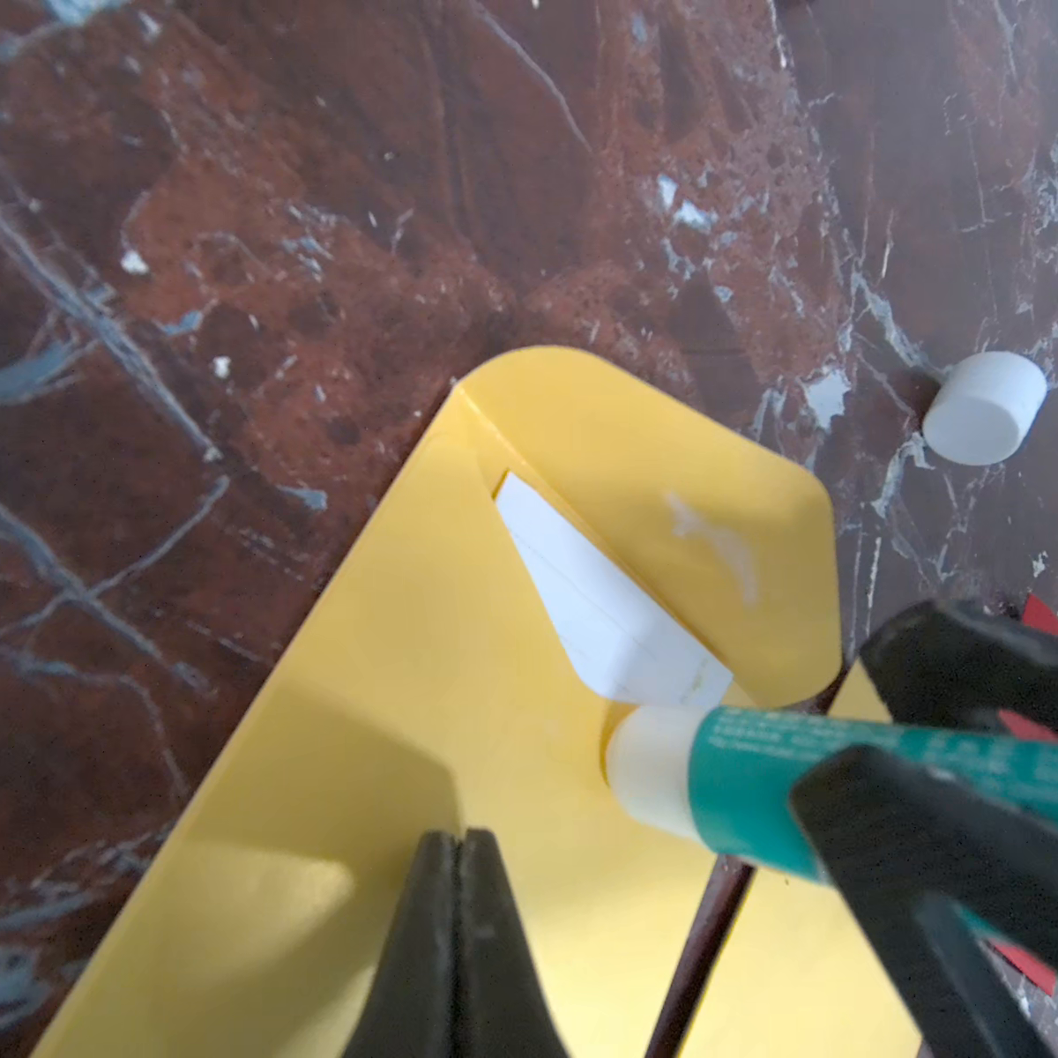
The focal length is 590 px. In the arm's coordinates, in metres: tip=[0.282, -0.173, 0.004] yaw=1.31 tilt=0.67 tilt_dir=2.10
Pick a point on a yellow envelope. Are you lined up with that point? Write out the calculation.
Yellow envelope: at (392, 696)
Where the gripper would land, going straight down: (441, 847)
Offset right in the picture ≈ -0.010 m
Offset up in the picture ≈ 0.025 m
Picture right, in the arm's axes = (cos(yaw), sin(yaw)) = (cos(1.31), sin(1.31)) = (0.258, 0.966)
Picture up, in the arm's axes = (-sin(yaw), cos(yaw)) = (-0.966, 0.258)
Move = offset right * picture right + offset up * picture up = -0.010 * (0.258, 0.966) + 0.025 * (-0.966, 0.258) = (-0.027, -0.003) m
Target = tip + move = (0.282, -0.173) + (-0.027, -0.003) = (0.255, -0.176) m
Length of the move = sqrt((-0.027)^2 + (-0.003)^2) = 0.027 m
Lined up (within 0.02 m)? 0.027 >= 0.02, so no
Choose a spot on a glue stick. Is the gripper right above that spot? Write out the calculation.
Glue stick: at (757, 788)
Where the gripper would land, going straight down: (441, 847)
Offset right in the picture ≈ 0.037 m
Offset up in the picture ≈ 0.013 m
Picture right, in the arm's axes = (cos(yaw), sin(yaw)) = (cos(1.31), sin(1.31)) = (0.258, 0.966)
Picture up, in the arm's axes = (-sin(yaw), cos(yaw)) = (-0.966, 0.258)
Move = offset right * picture right + offset up * picture up = 0.037 * (0.258, 0.966) + 0.013 * (-0.966, 0.258) = (-0.003, 0.039) m
Target = tip + move = (0.282, -0.173) + (-0.003, 0.039) = (0.279, -0.134) m
Length of the move = sqrt((-0.003)^2 + 0.039^2) = 0.039 m
Lined up (within 0.02 m)? 0.039 >= 0.02, so no
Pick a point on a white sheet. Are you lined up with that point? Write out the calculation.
White sheet: at (584, 595)
Where the gripper would land, going straight down: (441, 847)
Offset right in the picture ≈ 0.030 m
Offset up in the picture ≈ 0.037 m
Picture right, in the arm's axes = (cos(yaw), sin(yaw)) = (cos(1.31), sin(1.31)) = (0.258, 0.966)
Picture up, in the arm's axes = (-sin(yaw), cos(yaw)) = (-0.966, 0.258)
Move = offset right * picture right + offset up * picture up = 0.030 * (0.258, 0.966) + 0.037 * (-0.966, 0.258) = (-0.028, 0.039) m
Target = tip + move = (0.282, -0.173) + (-0.028, 0.039) = (0.254, -0.134) m
Length of the move = sqrt((-0.028)^2 + 0.039^2) = 0.048 m
Lined up (within 0.02 m)? 0.048 >= 0.02, so no
